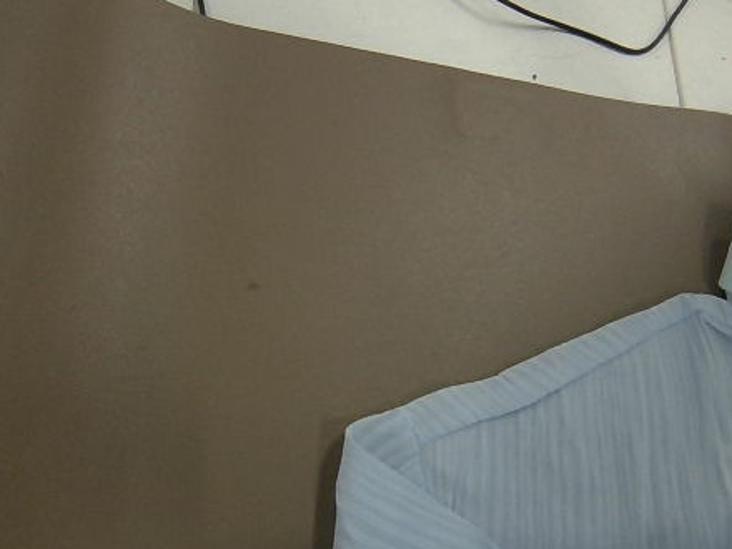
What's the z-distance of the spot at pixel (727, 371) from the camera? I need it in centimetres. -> approximately 31.8 cm
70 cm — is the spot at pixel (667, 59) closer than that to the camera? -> yep
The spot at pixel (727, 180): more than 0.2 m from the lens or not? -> yep
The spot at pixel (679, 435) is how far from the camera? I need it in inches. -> approximately 11.8 in
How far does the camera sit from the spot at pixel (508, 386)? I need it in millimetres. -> approximately 288 mm
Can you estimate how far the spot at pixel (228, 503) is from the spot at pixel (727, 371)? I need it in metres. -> approximately 0.207 m
